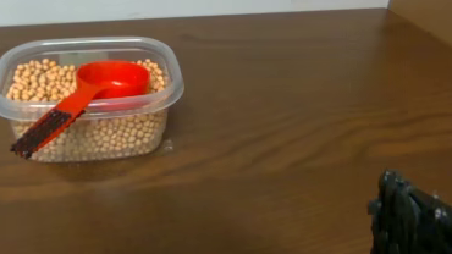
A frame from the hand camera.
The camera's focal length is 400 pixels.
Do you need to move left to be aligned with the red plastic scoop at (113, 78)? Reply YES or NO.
YES

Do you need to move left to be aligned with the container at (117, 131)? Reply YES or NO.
YES

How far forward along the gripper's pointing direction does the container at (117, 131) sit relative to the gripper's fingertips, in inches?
8.1

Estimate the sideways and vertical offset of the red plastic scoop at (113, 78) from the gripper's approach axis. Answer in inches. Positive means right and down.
[-2.1, 3.0]

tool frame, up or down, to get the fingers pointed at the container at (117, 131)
down

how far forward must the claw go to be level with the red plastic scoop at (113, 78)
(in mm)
257

